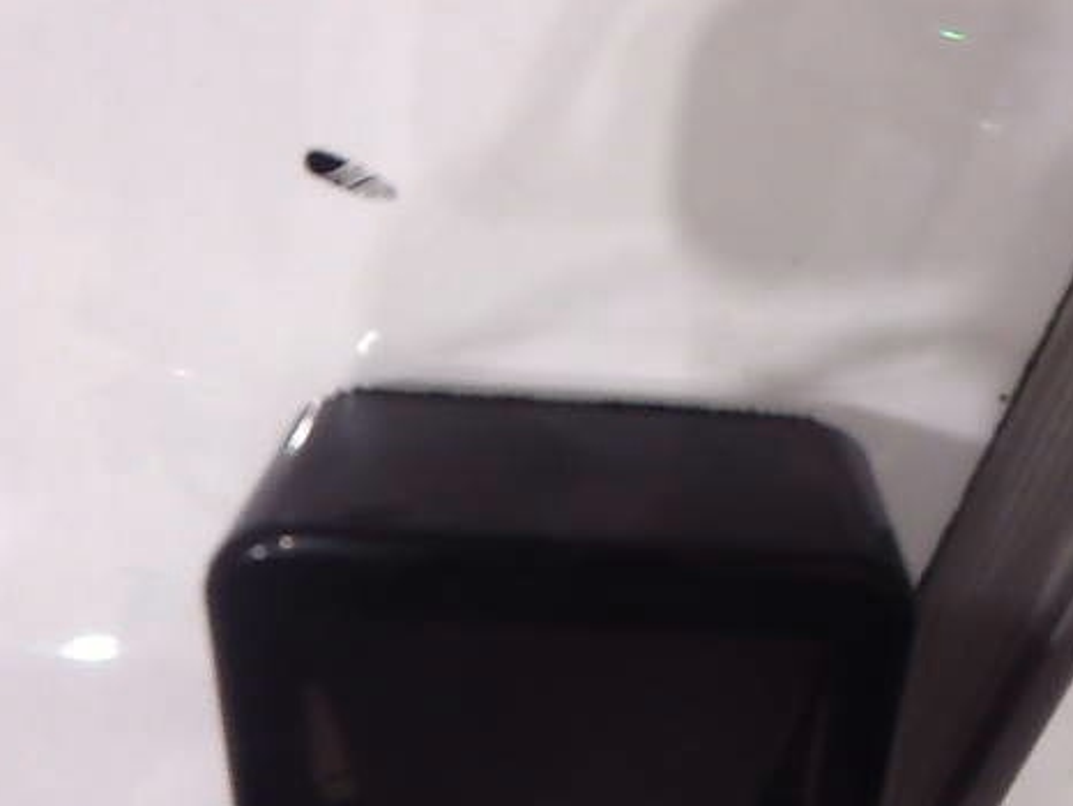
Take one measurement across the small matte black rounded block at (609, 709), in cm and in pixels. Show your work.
Physical span ≈ 5.0 cm
Opposite edges: (224, 709), (894, 709)
Span in the image = 894 − 224 = 670 px
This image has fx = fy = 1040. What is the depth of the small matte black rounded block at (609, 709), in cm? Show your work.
Depth = focal length × physical span / span in the image = 1040 × 5.0 / 670 = 7.8 cm
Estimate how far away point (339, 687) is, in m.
0.077
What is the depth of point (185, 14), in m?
0.079
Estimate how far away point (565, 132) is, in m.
0.083
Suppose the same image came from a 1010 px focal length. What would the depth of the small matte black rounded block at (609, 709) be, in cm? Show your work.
Depth = focal length × physical span / span in the image = 1010 × 5.0 / 670 = 7.5 cm
